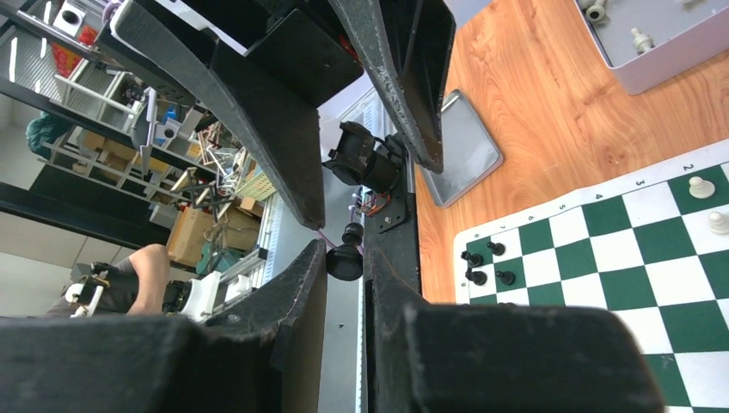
In camera coordinates, point (x=118, y=245) has a depth of 3940 millimetres.
The grey tray at pixel (x=662, y=47) is at a depth of 342 millimetres.
Point (x=328, y=344) appears at a camera distance of 628 millimetres.
The estimated depth of point (x=710, y=83) from the camera is 343 millimetres.
From the lens, point (x=583, y=137) is about 420 millimetres away.
